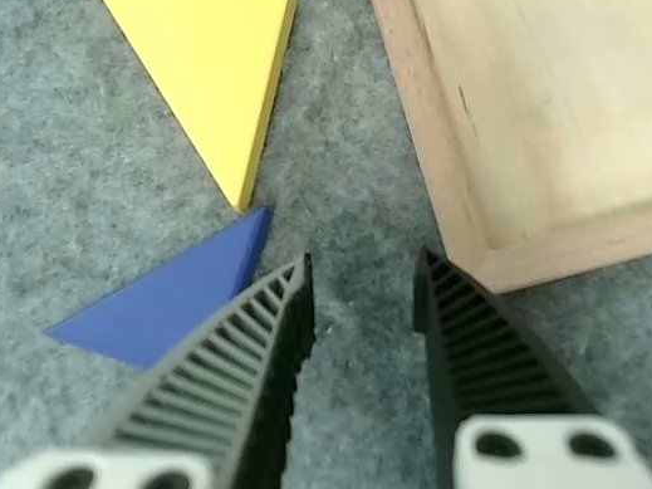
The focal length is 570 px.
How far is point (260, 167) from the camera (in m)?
0.152
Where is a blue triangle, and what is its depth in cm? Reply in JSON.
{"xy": [132, 326], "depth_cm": 13.7}
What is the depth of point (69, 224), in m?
0.156
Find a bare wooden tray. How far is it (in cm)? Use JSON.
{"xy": [579, 35], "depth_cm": 14.7}
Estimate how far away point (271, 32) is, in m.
0.153
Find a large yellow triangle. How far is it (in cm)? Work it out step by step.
Location: (207, 35)
Opposite edges: (159, 91), (295, 6)
Size in pixels = √((295 - 159)² + (91 - 6)²) = 160 px
Physical size ≈ 4.3 cm
Depth = focal length × physical size / size in pixels = 570 × 4.3 / 160 = 15.3 cm
